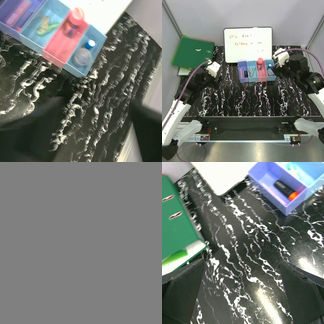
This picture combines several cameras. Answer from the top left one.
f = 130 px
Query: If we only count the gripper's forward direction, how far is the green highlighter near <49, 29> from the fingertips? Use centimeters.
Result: 35.1 centimeters
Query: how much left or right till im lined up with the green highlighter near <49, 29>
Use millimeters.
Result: left: 153 millimeters
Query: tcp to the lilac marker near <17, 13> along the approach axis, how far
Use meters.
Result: 0.351 meters
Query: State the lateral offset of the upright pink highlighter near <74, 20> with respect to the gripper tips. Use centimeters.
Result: left: 5.7 centimeters
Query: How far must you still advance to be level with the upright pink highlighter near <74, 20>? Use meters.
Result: 0.301 meters
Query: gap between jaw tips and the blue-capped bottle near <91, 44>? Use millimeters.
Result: 336 millimeters
